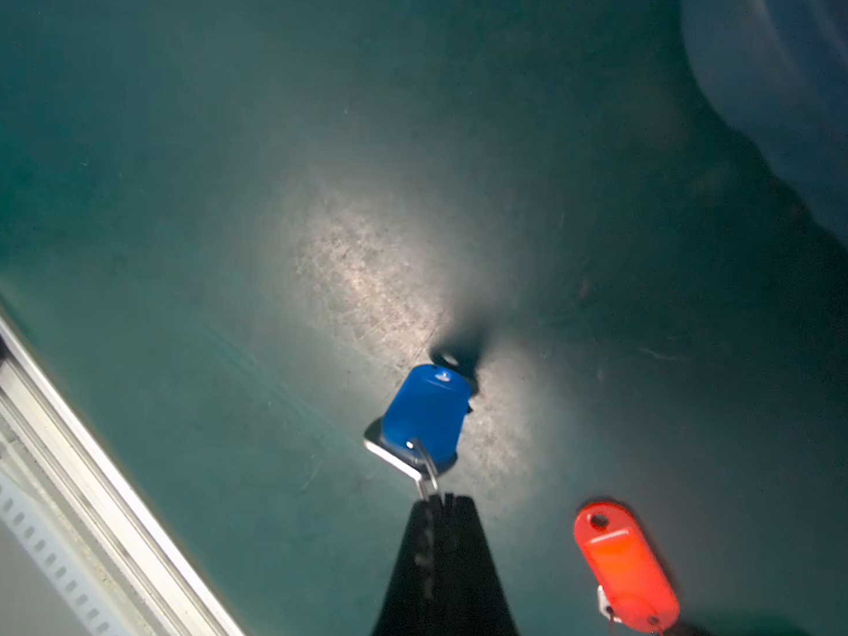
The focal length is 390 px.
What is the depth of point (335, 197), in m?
0.143
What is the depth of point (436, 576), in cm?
6.8
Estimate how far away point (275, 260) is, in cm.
15.7
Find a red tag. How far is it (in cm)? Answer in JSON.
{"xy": [625, 566], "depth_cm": 14.0}
